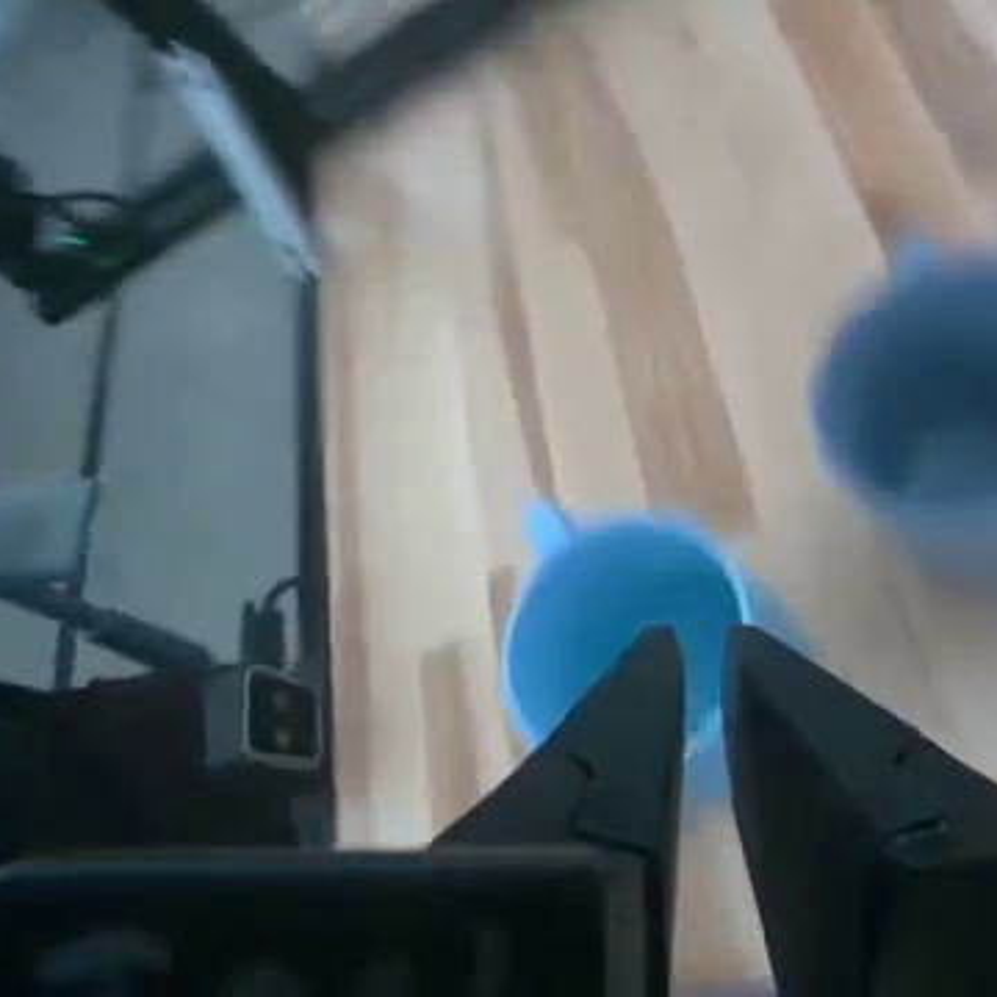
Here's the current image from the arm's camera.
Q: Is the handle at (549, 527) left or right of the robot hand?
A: Hmm, left.
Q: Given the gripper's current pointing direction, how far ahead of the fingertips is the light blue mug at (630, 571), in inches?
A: 7.7 inches more.
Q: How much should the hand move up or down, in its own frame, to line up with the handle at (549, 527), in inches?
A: Move 2.6 inches down.
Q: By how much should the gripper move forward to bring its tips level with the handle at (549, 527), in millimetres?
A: About 206 millimetres along the axis.
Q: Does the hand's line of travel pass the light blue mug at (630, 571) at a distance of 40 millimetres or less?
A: No
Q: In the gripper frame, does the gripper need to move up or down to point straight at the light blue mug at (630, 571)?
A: Move down.
